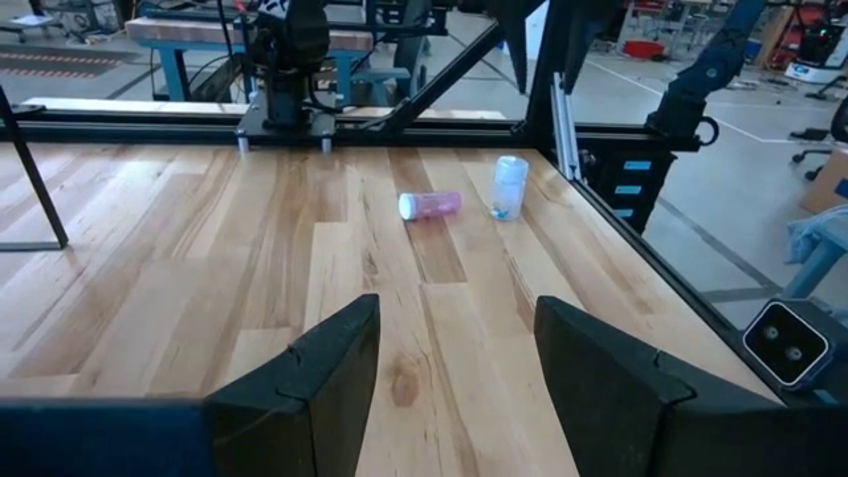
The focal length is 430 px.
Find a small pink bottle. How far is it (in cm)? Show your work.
Pixel: (433, 204)
Edges: (399, 207), (460, 203)
Span in the image = √((460 - 399)² + (207 - 203)²) = 61 px
Physical span ≈ 6.6 cm
Depth = focal length · physical span / span in the image = 430 · 6.6 / 61 = 46.5 cm
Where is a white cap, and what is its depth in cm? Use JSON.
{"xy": [407, 199], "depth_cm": 43.3}
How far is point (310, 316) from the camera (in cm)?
31.6
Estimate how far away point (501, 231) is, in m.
0.437
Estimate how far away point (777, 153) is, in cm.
334.5
